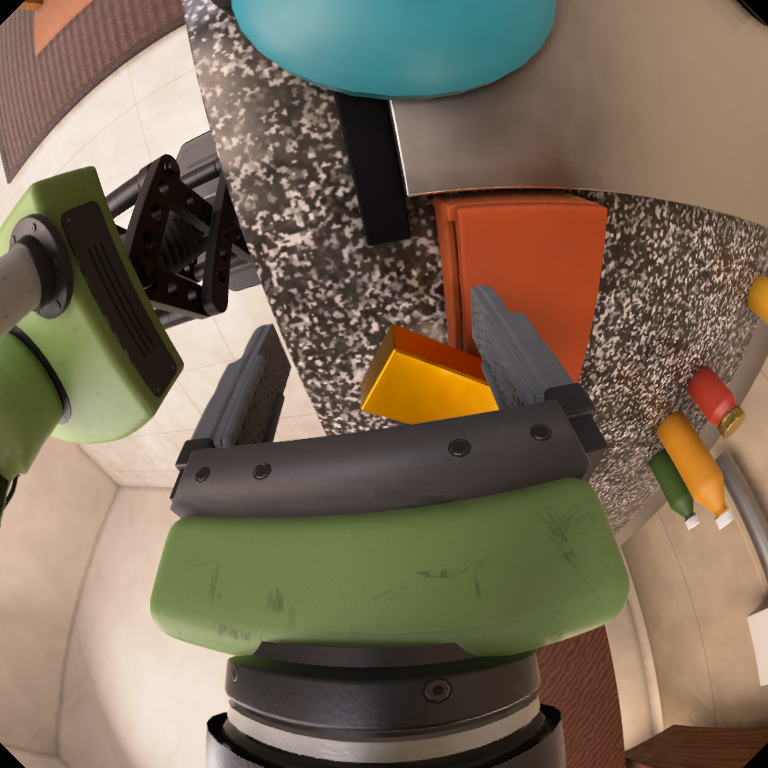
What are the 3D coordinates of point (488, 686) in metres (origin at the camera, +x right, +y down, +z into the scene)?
(0.014, 0.041, 0.027)

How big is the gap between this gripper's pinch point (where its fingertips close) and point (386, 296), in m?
0.099

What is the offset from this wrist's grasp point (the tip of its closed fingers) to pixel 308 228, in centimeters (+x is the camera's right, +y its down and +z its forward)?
(-4.9, -8.3, 5.1)

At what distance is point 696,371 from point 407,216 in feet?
1.501

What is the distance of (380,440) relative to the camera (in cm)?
6.7

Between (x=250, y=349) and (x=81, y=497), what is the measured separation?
3316 mm

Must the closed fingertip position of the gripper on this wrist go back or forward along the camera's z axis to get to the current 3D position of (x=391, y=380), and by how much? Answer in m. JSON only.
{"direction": "forward", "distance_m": 0.024}

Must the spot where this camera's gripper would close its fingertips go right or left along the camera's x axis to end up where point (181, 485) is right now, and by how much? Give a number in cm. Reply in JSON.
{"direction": "left", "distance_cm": 4.6}

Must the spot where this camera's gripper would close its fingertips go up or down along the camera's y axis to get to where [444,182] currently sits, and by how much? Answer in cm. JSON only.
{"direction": "up", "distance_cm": 9.2}

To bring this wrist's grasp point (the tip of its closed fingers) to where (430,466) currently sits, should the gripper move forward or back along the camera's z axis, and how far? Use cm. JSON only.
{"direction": "back", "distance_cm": 9.1}

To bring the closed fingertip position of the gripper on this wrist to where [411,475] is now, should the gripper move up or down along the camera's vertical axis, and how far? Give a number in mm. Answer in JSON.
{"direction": "down", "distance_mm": 45}

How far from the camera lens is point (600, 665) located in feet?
1.549

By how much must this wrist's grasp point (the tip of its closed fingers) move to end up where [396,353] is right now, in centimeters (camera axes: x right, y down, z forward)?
(1.1, 1.1, 1.2)

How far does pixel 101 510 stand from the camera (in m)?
1.986

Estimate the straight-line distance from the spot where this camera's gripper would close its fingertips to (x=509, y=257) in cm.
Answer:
8.8

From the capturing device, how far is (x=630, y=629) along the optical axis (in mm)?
927

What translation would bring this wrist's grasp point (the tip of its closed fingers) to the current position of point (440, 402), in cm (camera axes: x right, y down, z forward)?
(3.8, 3.8, 3.6)

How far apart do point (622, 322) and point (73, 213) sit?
1.651 ft

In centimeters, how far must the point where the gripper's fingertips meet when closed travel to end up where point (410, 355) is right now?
2.6

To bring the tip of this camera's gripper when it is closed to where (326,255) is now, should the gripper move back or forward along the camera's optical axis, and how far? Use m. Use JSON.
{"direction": "forward", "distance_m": 0.066}
